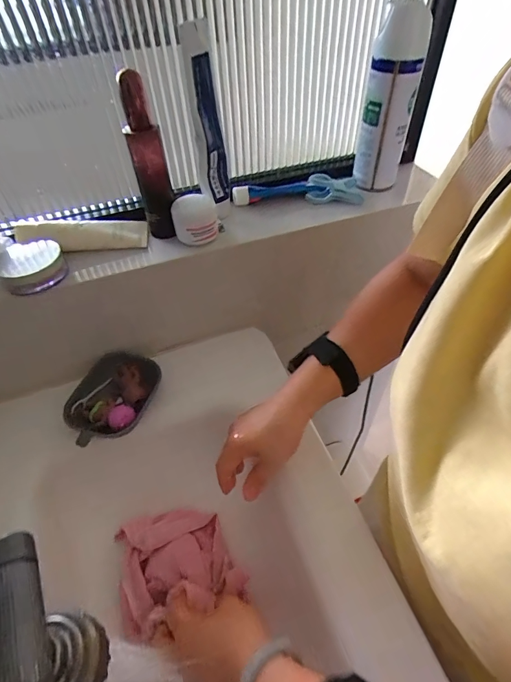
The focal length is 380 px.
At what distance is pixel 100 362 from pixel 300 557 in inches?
13.94

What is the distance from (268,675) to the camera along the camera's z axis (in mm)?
306

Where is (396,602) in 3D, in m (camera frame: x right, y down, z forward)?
(0.147, 0.273, 0.393)

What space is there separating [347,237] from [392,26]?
24.2cm

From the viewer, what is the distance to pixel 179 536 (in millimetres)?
463

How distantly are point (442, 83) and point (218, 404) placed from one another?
1.876 feet

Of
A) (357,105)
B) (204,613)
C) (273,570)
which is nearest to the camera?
(204,613)

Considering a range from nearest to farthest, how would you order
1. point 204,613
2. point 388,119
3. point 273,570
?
1. point 204,613
2. point 273,570
3. point 388,119

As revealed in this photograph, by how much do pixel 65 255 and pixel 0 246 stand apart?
0.072 m

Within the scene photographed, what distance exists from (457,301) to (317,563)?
358 mm

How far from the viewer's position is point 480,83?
555 mm

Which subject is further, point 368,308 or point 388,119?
point 388,119

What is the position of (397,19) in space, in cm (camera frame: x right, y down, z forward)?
(16.0, -36.2, 42.4)

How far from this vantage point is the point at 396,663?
35.8 cm

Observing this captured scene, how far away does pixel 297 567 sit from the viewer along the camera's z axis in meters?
0.432

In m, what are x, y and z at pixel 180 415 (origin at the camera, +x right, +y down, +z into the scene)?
(-0.113, 0.111, 0.563)

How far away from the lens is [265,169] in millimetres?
575

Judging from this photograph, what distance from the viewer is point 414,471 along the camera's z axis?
243 mm

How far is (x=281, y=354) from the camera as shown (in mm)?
670

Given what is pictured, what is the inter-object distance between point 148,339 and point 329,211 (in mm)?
321

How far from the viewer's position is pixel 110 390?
520 mm

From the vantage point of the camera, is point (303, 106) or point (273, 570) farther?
point (303, 106)

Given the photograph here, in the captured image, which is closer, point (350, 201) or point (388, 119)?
point (388, 119)
